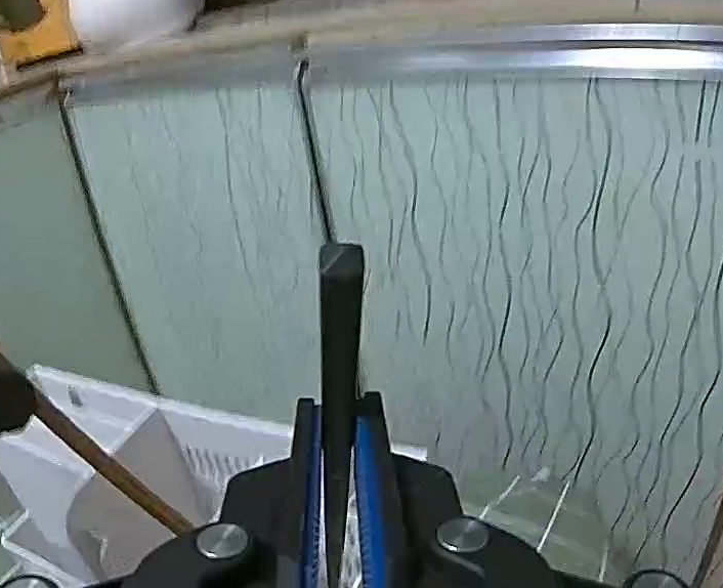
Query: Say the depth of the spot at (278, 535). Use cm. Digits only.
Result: 8.5
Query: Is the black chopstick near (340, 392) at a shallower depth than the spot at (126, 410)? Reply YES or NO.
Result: YES
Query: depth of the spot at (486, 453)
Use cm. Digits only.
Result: 70.3
